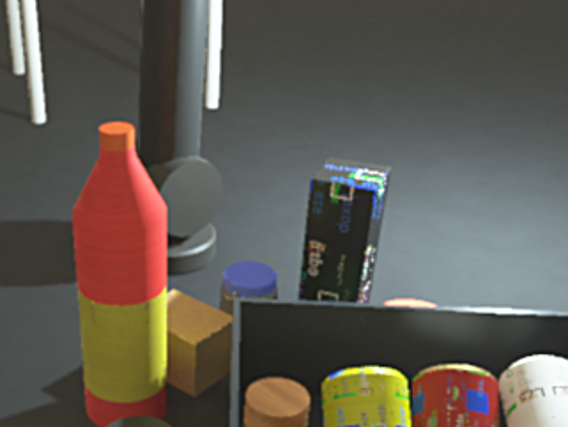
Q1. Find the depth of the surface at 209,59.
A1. 1741 millimetres

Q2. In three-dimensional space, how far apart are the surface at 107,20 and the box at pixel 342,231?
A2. 1824 millimetres

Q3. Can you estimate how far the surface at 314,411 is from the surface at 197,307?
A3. 175 millimetres

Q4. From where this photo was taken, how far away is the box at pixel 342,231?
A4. 911 millimetres

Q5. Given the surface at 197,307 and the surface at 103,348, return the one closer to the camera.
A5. the surface at 103,348

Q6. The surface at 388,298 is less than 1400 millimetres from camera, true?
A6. yes

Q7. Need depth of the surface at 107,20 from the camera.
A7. 2515 millimetres

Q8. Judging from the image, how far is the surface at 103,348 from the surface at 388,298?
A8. 459 millimetres

